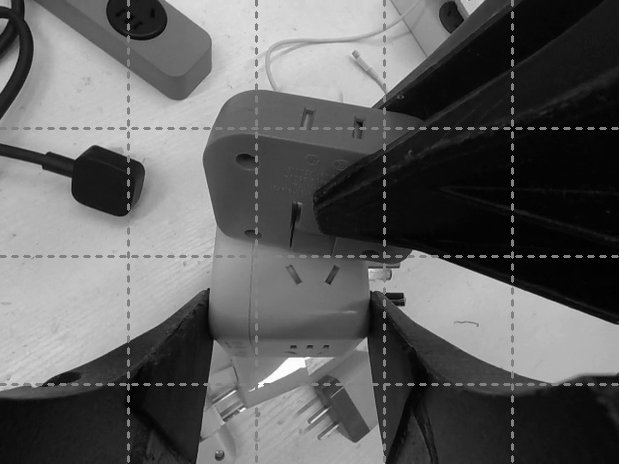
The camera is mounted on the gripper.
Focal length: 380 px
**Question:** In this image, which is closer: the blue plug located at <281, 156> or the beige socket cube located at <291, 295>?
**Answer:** The blue plug.

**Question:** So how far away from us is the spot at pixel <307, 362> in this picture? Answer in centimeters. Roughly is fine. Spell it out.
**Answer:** Twenty-six centimetres.

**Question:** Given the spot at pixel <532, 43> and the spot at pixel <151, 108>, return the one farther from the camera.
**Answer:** The spot at pixel <151, 108>.

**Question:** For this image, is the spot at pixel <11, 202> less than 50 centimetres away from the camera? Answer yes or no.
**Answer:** Yes.

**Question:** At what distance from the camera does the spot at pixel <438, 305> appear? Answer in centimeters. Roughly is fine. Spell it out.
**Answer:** Thirty centimetres.

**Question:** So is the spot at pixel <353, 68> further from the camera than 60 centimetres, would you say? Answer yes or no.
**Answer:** No.

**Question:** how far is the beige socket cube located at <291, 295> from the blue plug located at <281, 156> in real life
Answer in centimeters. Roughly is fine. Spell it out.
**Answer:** Five centimetres.

